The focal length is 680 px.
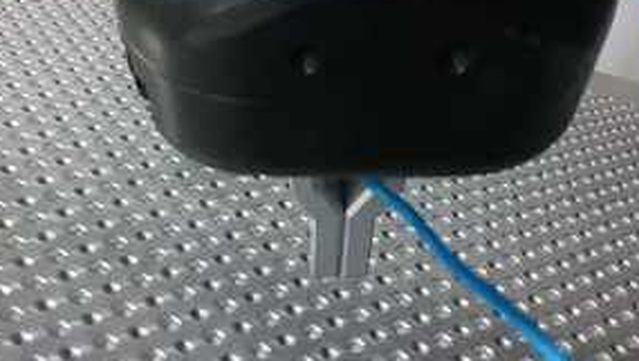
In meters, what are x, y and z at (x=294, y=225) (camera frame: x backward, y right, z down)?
(-0.364, -0.013, 0.024)

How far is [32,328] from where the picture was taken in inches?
10.45

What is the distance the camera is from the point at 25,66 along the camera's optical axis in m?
0.436

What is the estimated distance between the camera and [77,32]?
0.494 meters

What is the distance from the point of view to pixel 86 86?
0.434m

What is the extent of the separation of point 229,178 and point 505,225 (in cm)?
16.8

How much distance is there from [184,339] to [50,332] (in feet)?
0.177

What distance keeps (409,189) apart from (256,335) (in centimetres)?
16.7

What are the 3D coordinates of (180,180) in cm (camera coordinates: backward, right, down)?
(-37.3, -7.7, 0.0)

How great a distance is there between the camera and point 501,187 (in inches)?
17.85

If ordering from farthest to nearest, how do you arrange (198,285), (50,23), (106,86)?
(50,23), (106,86), (198,285)

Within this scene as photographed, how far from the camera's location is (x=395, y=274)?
352 millimetres

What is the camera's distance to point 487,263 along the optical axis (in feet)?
1.239

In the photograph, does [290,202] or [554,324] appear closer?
[554,324]

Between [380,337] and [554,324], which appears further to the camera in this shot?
[554,324]

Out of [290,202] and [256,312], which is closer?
[256,312]

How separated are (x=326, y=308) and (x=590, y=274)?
16.9cm

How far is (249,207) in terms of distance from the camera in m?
0.368

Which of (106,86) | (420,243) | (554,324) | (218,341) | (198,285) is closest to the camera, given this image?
(218,341)

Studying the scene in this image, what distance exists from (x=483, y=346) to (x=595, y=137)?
0.293 metres

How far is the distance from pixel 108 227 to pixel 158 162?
0.064 meters

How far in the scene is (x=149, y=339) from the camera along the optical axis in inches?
10.85

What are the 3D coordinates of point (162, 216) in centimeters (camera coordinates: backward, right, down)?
(-34.6, -8.1, 1.8)
